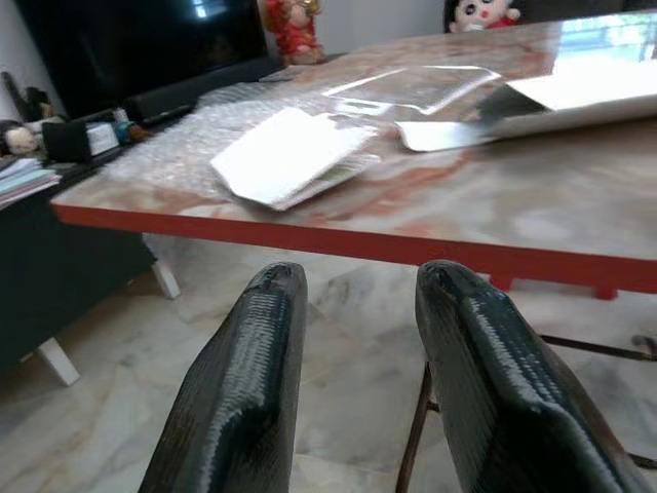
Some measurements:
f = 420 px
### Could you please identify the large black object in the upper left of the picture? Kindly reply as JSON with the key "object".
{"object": "television screen"}

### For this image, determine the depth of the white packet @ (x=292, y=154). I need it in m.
roughly 0.298 m

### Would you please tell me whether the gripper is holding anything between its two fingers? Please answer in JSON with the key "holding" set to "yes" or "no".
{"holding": "no"}

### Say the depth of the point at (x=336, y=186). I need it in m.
roughly 0.283 m

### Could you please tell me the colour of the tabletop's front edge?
Red

